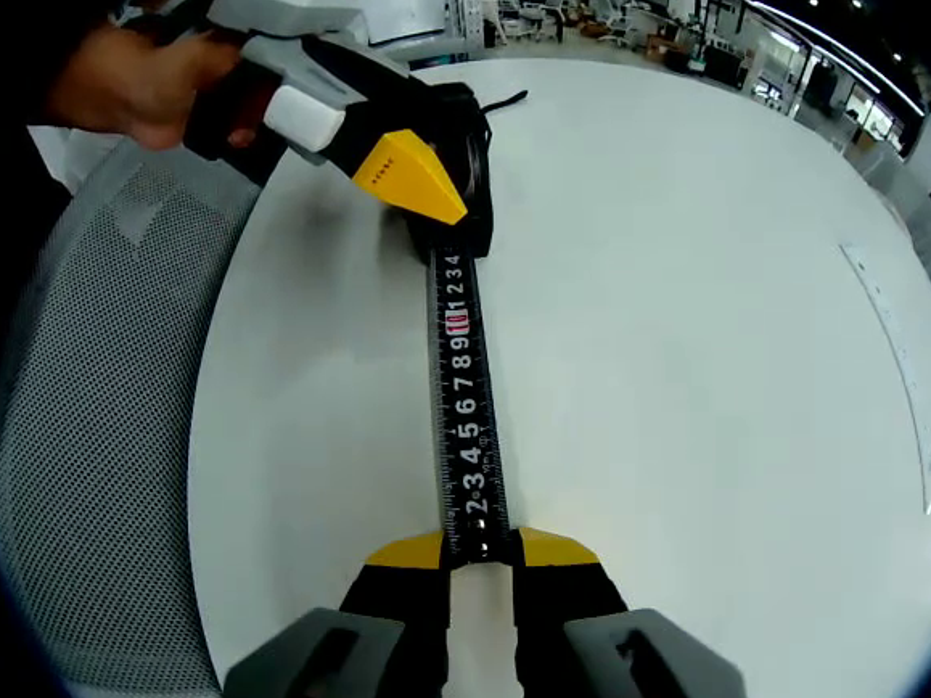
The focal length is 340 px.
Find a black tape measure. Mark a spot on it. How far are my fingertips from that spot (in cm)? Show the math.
Where the fingertips would meet: pixel (497, 527), depth ≈ 12.5 cm
Black tape measure: pixel (475, 520), depth ≈ 11.3 cm
Ahead = object depth - fingertip depth = 11.3 - 12.5 = -1.2 cm
Right of the fingertips ≈ -0.8 cm
Down from the fingertips ≈ -0.9 cm
Straight-line distance = sqrt(ahead^2 + right^2 + down^2) = sqrt((-1.2)^2 + (-0.8)^2 + (-0.9)^2) = 1.7 cm
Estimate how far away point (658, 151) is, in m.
0.227
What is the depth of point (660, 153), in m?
0.226
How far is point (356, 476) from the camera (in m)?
0.138
